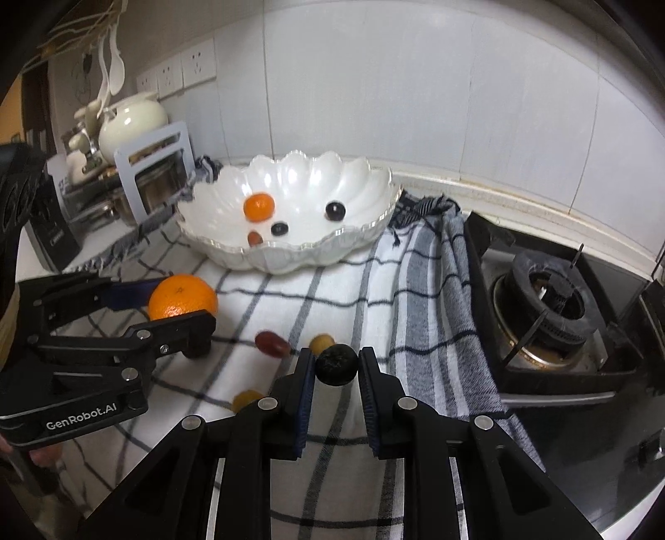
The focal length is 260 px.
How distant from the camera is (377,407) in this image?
0.259ft

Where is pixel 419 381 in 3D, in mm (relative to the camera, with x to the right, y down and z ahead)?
(61, 71, 173)

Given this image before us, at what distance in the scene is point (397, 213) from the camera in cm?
34.6

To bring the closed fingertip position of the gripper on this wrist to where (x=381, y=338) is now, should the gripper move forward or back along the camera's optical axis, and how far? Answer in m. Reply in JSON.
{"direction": "forward", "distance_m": 0.084}

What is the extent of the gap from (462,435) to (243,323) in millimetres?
207

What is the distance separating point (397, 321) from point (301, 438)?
0.151m

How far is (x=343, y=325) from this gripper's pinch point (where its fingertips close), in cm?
9.4

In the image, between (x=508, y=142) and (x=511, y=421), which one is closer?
(x=511, y=421)

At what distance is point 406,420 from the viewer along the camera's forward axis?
0.072 meters

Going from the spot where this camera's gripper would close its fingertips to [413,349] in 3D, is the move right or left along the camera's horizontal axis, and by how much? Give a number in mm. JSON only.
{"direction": "right", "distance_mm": 59}

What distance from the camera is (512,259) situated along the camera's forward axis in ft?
0.907

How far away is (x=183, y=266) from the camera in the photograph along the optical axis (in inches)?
11.35

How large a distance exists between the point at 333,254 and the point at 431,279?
0.105 metres

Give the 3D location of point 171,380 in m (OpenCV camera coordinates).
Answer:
(-0.144, 0.083, 0.179)

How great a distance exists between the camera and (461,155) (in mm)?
346

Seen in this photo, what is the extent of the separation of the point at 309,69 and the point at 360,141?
0.155 m

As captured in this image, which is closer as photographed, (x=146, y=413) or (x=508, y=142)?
(x=146, y=413)

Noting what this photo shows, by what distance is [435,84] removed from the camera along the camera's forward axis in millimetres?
277

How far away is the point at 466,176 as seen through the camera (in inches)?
14.56

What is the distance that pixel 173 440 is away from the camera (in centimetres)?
5.4

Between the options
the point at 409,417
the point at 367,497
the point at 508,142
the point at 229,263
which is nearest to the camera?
the point at 409,417

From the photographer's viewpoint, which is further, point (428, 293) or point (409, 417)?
point (428, 293)

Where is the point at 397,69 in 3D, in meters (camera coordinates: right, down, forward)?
(0.093, -0.327, 0.275)

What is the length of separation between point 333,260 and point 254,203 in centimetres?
15.5

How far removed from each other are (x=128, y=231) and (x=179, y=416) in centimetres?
43.5

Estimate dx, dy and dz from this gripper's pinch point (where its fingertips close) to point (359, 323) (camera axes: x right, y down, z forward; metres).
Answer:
(0.019, -0.004, 0.088)

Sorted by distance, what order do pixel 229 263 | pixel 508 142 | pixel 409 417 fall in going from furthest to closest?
pixel 508 142
pixel 229 263
pixel 409 417
